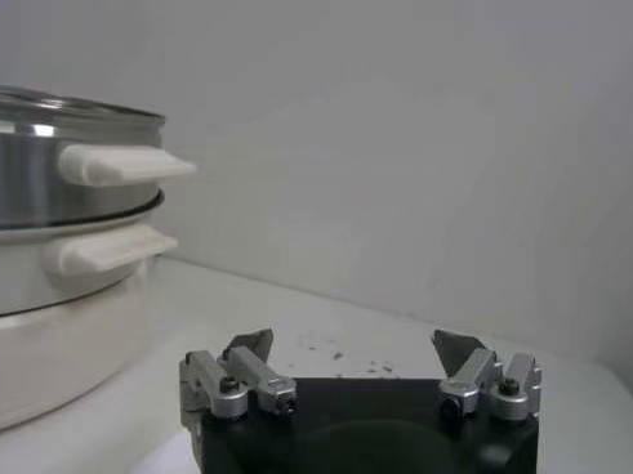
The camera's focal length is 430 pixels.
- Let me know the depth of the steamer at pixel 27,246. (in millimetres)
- From the viewpoint of this photo, the steamer at pixel 27,246 is 267 millimeters away.
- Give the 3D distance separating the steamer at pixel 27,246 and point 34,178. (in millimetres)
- The steamer at pixel 27,246 and point 34,178 sit about 43 millimeters from each other.
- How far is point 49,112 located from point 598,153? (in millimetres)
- A string stretched from point 49,112 to point 598,153 would measure 523 millimeters.
